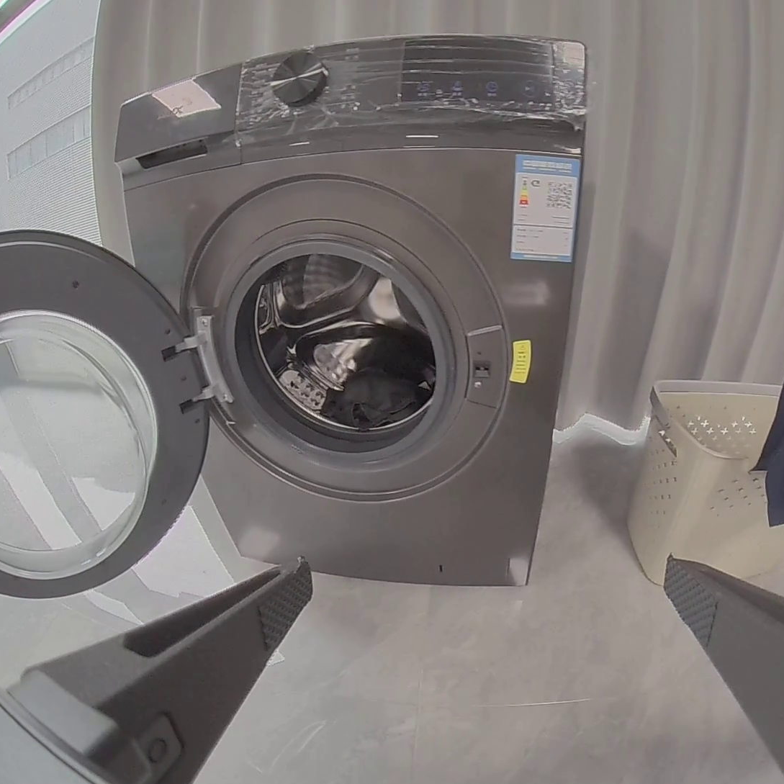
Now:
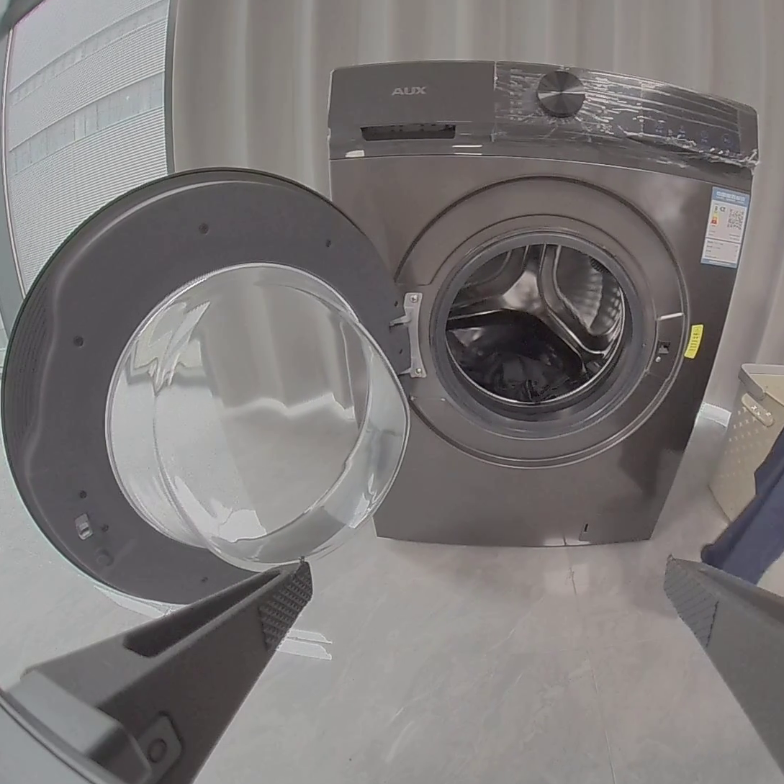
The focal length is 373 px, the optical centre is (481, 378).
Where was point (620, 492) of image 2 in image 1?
[473, 531]
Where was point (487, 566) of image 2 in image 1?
[339, 598]
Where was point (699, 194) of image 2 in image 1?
[495, 168]
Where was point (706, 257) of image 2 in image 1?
[518, 250]
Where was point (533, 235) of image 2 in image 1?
[298, 245]
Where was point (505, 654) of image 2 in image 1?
[328, 694]
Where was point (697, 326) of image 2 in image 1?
[522, 342]
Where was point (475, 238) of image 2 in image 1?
[245, 255]
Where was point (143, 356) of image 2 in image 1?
out of view
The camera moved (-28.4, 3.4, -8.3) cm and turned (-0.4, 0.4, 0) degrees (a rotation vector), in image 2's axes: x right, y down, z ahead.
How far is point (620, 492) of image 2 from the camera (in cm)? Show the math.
Same point in image 1: (473, 531)
Lens distortion: too large to triangulate
Depth ≈ 66.6 cm
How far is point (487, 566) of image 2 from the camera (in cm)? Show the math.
Same point in image 1: (339, 598)
Lens distortion: too large to triangulate
Depth ≈ 70.3 cm
